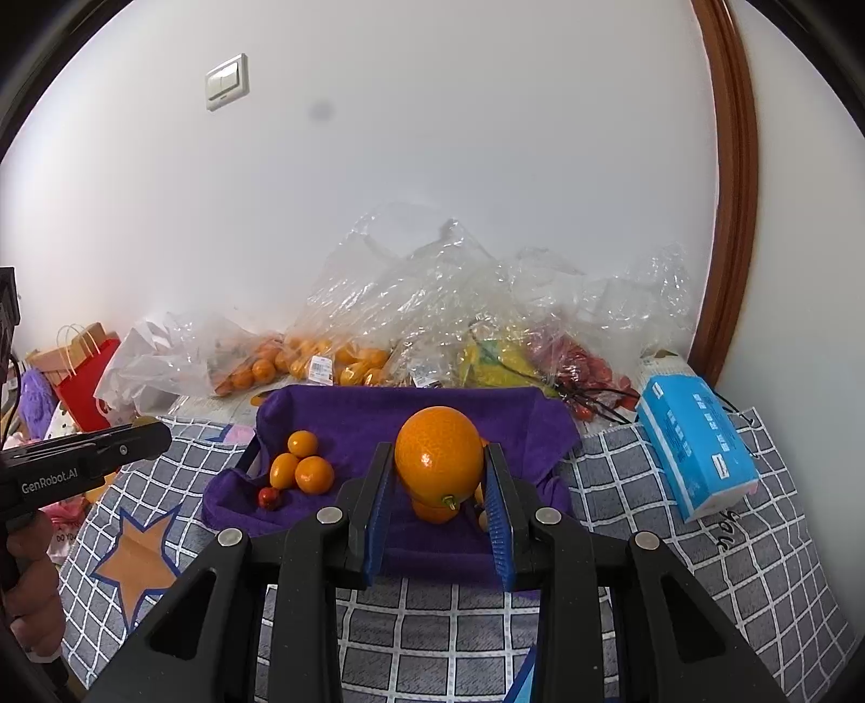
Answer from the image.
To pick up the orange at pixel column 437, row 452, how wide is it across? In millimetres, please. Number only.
31
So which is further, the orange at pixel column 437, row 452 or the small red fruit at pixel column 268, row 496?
small red fruit
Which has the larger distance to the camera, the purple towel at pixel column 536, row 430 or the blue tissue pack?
purple towel
